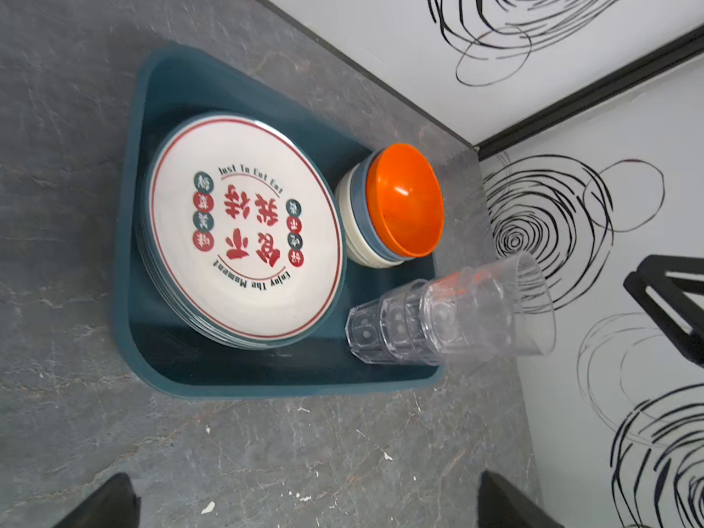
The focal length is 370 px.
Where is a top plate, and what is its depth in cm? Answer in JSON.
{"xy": [244, 228], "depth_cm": 33.4}
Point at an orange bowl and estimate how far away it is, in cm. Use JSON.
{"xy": [405, 198], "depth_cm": 42.1}
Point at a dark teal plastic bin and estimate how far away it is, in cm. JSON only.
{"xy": [186, 84], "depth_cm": 30.2}
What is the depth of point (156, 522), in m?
0.265
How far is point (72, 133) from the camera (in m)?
0.286
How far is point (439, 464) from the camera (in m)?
0.489
